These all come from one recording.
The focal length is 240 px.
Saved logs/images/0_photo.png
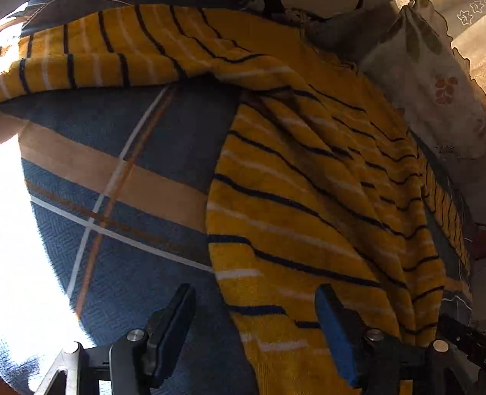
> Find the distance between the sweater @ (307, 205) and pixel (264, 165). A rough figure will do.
4 cm
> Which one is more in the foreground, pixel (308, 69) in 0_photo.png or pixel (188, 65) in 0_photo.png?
Pixel (188, 65) in 0_photo.png
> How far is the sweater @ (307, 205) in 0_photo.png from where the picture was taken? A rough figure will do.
17 cm
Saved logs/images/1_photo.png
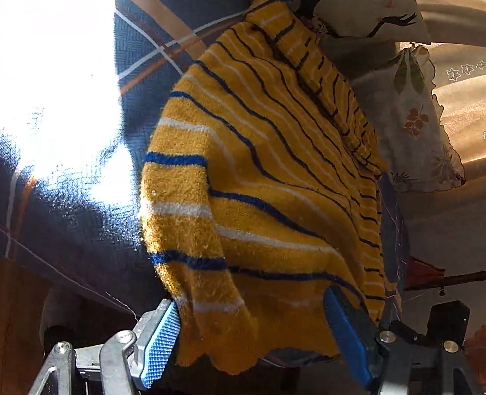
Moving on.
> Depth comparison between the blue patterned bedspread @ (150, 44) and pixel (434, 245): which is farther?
Pixel (434, 245)
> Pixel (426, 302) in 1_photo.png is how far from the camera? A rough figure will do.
77 cm
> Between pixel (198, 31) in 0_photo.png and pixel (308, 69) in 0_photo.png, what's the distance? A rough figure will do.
15 cm
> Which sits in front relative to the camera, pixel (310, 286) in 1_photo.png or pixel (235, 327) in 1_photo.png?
Pixel (235, 327) in 1_photo.png
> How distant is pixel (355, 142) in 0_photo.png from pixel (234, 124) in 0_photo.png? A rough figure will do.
16 cm
